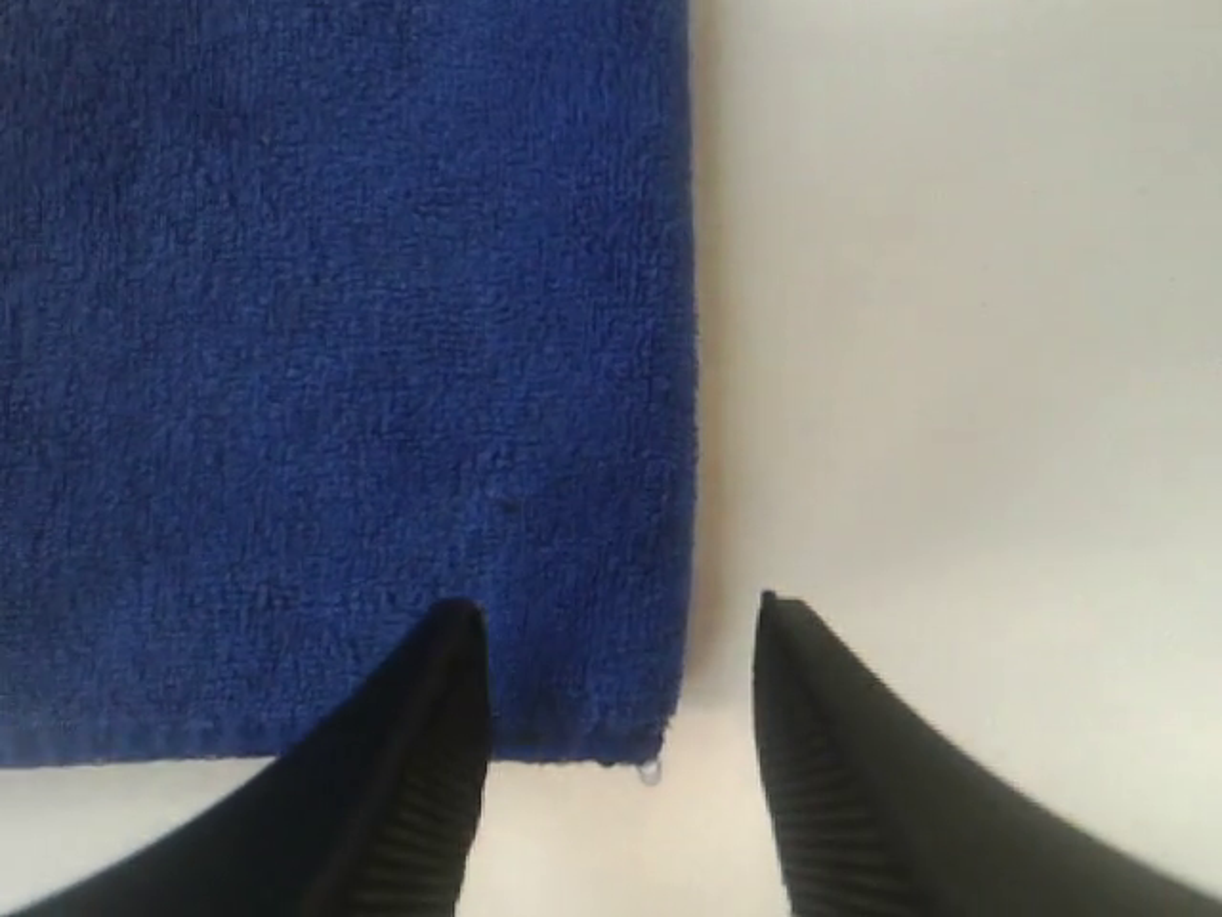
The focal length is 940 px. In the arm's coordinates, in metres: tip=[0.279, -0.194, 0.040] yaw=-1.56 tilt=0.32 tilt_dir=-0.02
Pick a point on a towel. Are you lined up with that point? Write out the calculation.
Towel: pixel (350, 325)
Going straight down, the gripper lands at: (618, 644)
Error right in the image ≈ -0.038 m
Error up in the image ≈ 0.044 m
Image right, in the arm's axes = (cos(yaw), sin(yaw)) = (cos(-1.56), sin(-1.56)) = (0.011, -1.000)
Image up, in the arm's axes = (-sin(yaw), cos(yaw)) = (1.000, 0.011)
Move = error right · image right + error up · image up = -0.038 · (0.011, -1.000) + 0.044 · (1.000, 0.011) = (0.044, 0.038) m
New position = tip + move = (0.279, -0.194) + (0.044, 0.038) = (0.323, -0.156) m
Length of the move = √(0.044² + 0.038²) = 0.058 m
Lined up (within 0.02 m)? 0.058 ≥ 0.02, so no
